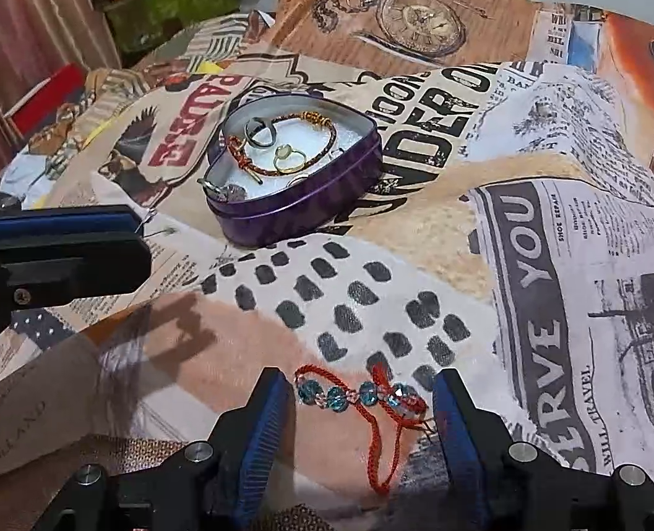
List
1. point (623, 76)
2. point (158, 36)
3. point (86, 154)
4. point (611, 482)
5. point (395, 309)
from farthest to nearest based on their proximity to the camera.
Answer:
point (158, 36)
point (623, 76)
point (86, 154)
point (395, 309)
point (611, 482)

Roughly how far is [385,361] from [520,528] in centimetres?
7.6

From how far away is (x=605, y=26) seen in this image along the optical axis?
0.41m

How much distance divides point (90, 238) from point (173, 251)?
13.1cm

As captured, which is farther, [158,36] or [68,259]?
[158,36]

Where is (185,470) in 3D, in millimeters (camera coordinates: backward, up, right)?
(-69, -43, -31)

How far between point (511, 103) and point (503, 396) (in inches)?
9.44

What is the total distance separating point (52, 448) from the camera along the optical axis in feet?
0.34

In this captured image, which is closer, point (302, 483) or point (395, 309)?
point (302, 483)

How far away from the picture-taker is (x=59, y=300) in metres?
0.08

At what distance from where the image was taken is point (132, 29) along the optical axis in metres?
1.27

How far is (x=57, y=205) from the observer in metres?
0.27

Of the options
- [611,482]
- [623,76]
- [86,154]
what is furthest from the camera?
[623,76]

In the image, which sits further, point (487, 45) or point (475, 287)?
point (487, 45)

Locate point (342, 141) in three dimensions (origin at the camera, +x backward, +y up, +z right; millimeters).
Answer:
(-213, 72, 8)

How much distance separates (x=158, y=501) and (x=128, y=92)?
0.96 meters

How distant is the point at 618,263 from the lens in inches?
5.64

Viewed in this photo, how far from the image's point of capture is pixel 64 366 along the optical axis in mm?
131

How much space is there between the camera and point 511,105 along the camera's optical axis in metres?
0.25

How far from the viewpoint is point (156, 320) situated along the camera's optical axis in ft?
0.46

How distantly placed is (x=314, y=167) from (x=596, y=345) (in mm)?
167

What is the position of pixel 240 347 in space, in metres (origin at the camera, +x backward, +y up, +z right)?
(-0.129, -0.028, -0.031)

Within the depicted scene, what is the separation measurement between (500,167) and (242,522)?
0.626 feet
